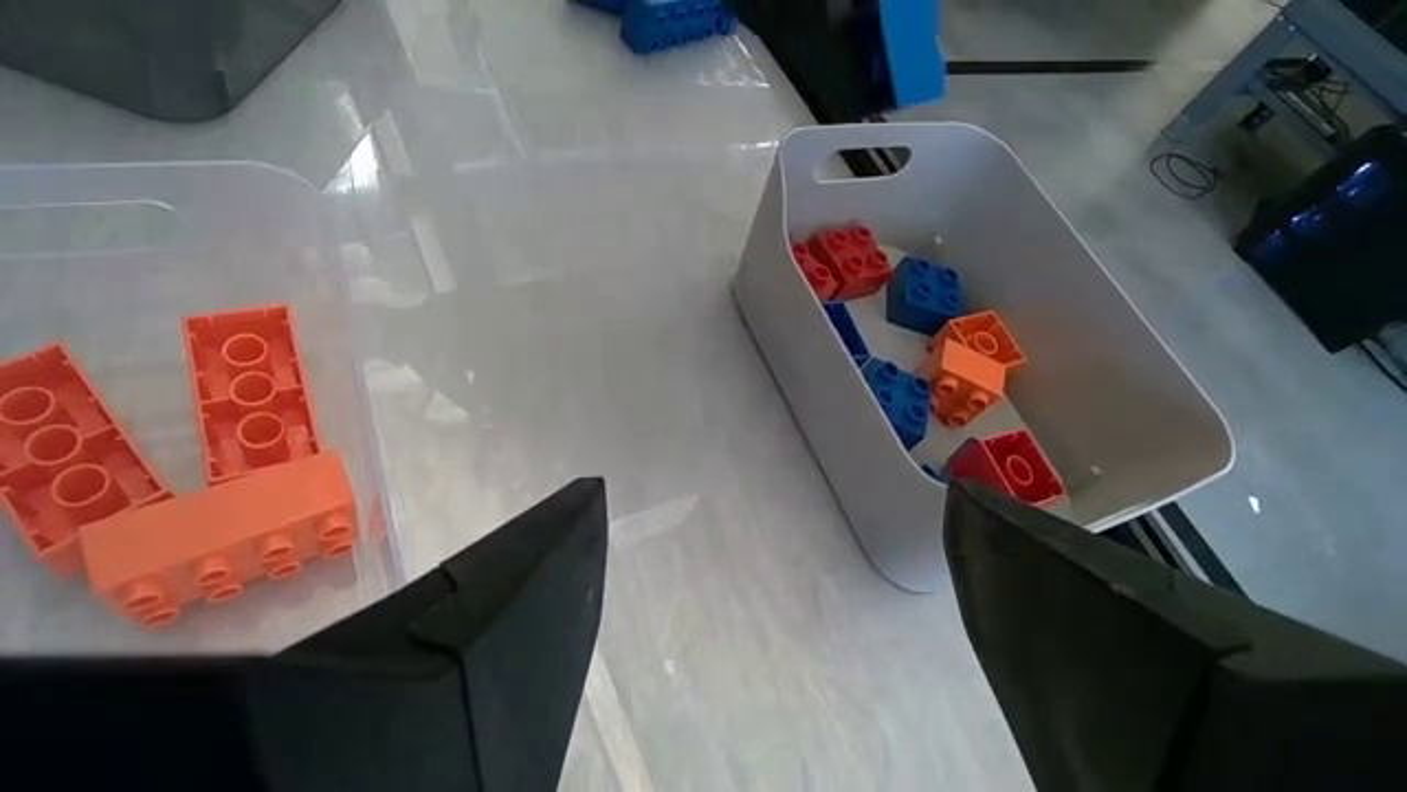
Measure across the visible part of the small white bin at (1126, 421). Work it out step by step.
Real size ≈ 15.5 cm
Opposite edges: (794, 414), (1094, 258)
Apparent size = sqrt((1094 - 794)^2 + (414 - 258)^2) = 338 px
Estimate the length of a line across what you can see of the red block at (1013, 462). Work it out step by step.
Real size ≈ 4.1 cm
Opposite edges: (964, 446), (1058, 477)
Apparent size = sqrt((1058 - 964)^2 + (477 - 446)^2) = 99 px
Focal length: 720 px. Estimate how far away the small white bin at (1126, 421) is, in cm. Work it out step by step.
Depth = focal length * real size / apparent size = 720 * 15.5 / 338 = 33.0 cm
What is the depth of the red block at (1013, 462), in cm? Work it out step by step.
Depth = focal length * real size / apparent size = 720 * 4.1 / 99 = 29.8 cm
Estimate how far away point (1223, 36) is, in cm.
327.2
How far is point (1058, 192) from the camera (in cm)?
212.4
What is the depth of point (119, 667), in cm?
3.6
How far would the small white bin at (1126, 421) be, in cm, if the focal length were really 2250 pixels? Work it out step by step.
Depth = focal length * real size / apparent size = 2250 * 15.5 / 338 = 103.2 cm
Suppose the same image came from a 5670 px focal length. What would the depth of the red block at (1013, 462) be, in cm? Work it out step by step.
Depth = focal length * real size / apparent size = 5670 * 4.1 / 99 = 234.8 cm
